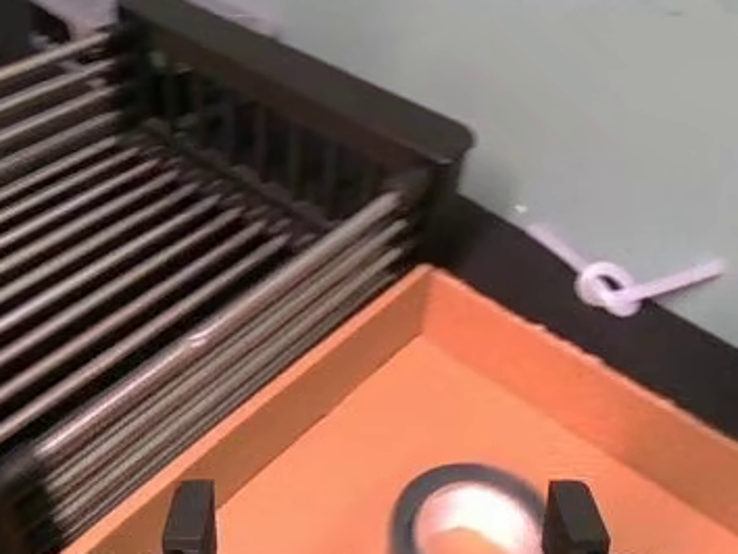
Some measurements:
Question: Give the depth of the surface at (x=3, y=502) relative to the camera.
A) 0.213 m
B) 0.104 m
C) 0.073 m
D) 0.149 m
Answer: A

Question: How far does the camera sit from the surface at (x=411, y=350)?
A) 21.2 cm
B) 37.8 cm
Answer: B

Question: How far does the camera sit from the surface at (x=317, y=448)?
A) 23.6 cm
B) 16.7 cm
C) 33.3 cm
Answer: C

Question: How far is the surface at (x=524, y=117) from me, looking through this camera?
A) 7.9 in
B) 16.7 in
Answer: B

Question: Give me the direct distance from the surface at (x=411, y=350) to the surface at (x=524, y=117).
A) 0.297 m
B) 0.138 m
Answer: B

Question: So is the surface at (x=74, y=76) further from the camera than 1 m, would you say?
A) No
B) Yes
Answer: A

